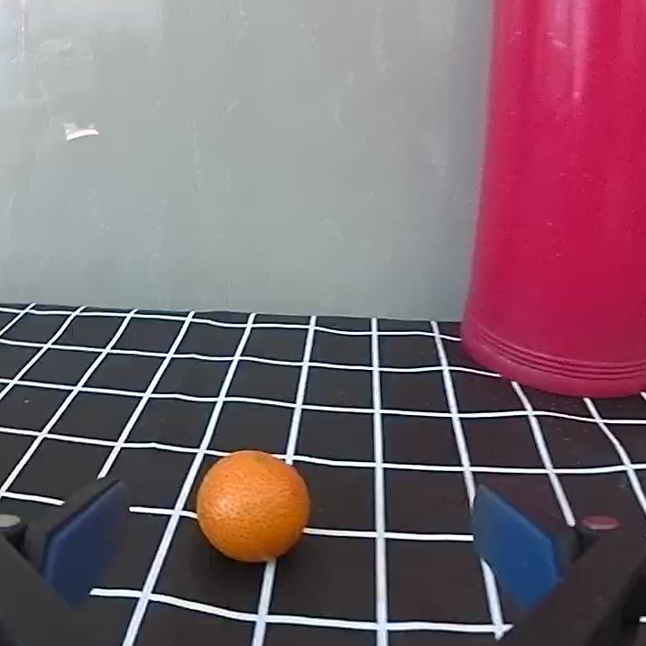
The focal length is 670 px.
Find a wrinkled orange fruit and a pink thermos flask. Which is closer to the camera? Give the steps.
Wrinkled orange fruit: at (251, 496), depth ≈ 21.0 cm
Pink thermos flask: at (601, 125), depth ≈ 29.9 cm
Comparison: 21.0 < 29.9
Closer to the camera: wrinkled orange fruit
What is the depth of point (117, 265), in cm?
46.1
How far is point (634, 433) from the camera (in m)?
0.303
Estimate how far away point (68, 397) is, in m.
0.324
